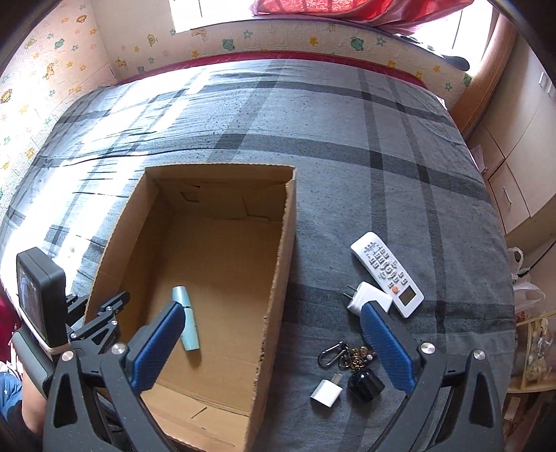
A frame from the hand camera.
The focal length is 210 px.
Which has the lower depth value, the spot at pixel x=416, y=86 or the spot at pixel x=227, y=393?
Pretty sure it's the spot at pixel x=227, y=393.
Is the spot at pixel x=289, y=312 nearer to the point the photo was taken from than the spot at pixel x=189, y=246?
Yes
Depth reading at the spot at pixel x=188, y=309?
Maybe 25.7 cm.
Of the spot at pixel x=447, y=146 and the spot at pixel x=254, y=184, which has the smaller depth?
Pretty sure it's the spot at pixel x=254, y=184.
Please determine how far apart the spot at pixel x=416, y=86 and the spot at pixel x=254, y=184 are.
The distance is about 82.8 cm.
